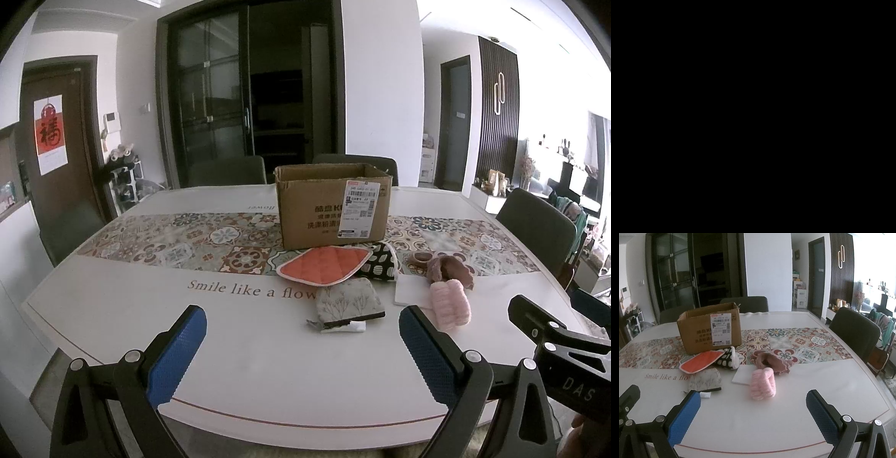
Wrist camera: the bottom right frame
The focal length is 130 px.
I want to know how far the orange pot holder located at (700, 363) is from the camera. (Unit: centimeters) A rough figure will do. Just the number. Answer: 41
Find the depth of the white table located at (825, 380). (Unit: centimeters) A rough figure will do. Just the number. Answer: 34
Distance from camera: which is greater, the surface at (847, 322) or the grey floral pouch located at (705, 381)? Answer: surface at (847, 322)
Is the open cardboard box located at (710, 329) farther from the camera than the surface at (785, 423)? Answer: yes
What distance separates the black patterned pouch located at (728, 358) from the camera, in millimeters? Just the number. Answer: 385
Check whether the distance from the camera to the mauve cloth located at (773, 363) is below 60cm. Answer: yes
